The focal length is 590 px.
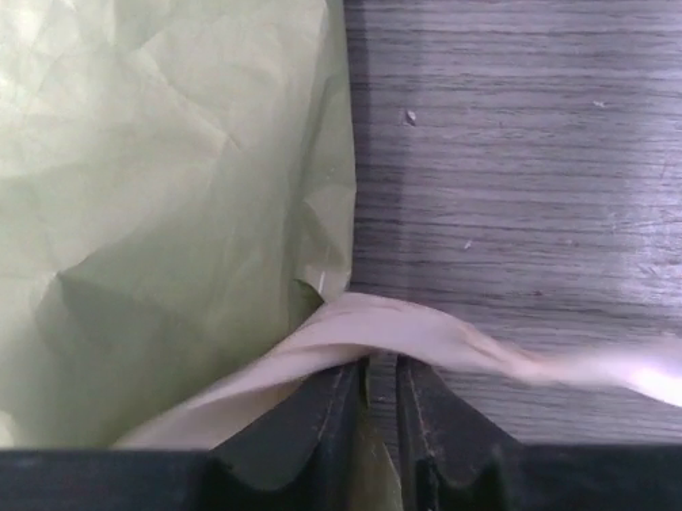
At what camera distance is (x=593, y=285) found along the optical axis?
144 millimetres

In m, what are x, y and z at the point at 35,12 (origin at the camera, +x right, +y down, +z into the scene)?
(-0.078, -0.062, 0.160)

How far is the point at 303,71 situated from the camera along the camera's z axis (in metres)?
0.143

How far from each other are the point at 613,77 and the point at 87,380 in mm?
165

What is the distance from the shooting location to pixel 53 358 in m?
0.177

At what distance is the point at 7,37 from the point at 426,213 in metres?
0.120

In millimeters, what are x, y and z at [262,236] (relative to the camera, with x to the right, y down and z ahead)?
(-20, -5, 157)

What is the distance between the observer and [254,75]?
0.479 ft

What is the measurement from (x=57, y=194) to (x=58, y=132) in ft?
0.055

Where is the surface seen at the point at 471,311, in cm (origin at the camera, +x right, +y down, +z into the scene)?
(3.5, 1.5, 15.3)

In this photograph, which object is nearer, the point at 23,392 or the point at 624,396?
the point at 624,396

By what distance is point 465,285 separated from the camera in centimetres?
15.2

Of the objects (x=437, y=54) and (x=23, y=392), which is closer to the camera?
(x=437, y=54)

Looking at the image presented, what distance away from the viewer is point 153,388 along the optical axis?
17.6 cm

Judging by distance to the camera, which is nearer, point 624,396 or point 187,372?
point 624,396

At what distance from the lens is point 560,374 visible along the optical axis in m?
0.149

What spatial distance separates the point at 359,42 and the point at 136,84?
0.059m

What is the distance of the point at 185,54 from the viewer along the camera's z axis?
152 millimetres

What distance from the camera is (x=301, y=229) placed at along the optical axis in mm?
157

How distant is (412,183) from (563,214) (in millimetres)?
38

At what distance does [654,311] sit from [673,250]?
0.016 m
